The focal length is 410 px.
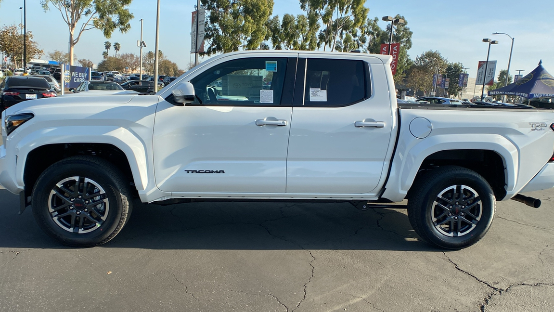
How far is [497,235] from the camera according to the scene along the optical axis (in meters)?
4.86

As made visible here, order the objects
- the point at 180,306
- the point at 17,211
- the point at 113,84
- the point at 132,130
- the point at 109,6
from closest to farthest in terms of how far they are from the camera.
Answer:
the point at 180,306
the point at 132,130
the point at 17,211
the point at 113,84
the point at 109,6

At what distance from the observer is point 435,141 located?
4.01m

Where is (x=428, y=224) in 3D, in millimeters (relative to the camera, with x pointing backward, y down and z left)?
(-4179, 699, -1550)

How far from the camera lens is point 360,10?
2656cm

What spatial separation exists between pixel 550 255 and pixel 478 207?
3.16 ft

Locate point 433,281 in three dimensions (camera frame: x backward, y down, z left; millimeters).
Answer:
(-3624, 1118, -1394)

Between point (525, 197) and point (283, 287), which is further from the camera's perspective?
point (525, 197)

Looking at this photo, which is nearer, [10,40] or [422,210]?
[422,210]

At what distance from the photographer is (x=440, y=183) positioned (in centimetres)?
413

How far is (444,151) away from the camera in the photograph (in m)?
4.24

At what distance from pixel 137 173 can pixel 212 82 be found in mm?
1142

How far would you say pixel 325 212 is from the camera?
5.53 metres

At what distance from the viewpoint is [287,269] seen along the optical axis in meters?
3.75

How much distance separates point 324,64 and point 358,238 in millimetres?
1974

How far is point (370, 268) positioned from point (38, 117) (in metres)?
3.42

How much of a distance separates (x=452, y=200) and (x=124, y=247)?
3.40 m

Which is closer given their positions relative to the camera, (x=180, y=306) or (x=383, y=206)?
(x=180, y=306)

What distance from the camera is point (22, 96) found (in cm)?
1378

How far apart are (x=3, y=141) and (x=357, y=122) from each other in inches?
136

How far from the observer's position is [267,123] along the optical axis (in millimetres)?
3909

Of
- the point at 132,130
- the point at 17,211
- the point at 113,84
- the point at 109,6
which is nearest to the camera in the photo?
the point at 132,130

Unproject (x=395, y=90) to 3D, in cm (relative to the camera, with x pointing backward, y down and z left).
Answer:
(-427, -68, -124)
